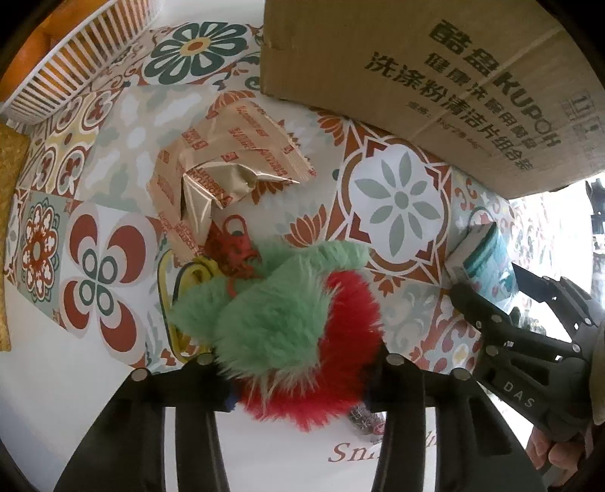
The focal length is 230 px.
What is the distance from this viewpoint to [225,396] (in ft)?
0.212

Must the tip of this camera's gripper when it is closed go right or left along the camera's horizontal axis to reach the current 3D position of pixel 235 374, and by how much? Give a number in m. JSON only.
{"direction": "left", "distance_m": 0.022}

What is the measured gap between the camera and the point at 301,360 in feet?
0.210

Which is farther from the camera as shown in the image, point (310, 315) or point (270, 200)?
point (270, 200)

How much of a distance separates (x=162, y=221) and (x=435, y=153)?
18.3 centimetres

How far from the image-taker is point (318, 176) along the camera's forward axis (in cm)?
13.0

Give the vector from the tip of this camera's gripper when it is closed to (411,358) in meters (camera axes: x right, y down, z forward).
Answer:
(0.079, 0.036, 0.009)

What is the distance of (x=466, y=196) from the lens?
0.148m

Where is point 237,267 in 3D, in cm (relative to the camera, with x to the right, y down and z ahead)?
(-3.2, 0.5, 11.9)

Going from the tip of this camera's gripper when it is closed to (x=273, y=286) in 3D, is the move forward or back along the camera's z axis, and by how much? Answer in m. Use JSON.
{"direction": "back", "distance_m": 0.057}

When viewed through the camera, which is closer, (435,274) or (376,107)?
(376,107)

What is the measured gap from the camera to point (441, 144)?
0.401 ft

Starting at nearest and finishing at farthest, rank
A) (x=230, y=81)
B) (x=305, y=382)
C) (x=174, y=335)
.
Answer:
1. (x=305, y=382)
2. (x=174, y=335)
3. (x=230, y=81)

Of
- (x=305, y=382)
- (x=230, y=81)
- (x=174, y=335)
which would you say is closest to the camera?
(x=305, y=382)

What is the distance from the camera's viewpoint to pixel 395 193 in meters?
0.138

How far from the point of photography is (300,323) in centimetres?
6.7

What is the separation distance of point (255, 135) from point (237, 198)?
3.4 cm

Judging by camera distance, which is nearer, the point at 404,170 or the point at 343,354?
the point at 343,354

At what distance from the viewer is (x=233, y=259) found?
0.119m

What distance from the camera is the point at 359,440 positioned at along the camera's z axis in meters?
0.134

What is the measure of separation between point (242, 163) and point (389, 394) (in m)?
0.106

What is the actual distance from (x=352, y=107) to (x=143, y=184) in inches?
5.38

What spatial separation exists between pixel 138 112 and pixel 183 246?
11.9 cm

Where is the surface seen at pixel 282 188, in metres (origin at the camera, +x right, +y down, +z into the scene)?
(-0.010, -0.039, 0.127)

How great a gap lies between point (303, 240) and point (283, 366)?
0.255 ft

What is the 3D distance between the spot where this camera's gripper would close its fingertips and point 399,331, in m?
0.068

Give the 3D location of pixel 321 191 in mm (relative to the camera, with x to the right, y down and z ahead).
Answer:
(12, -38, 130)
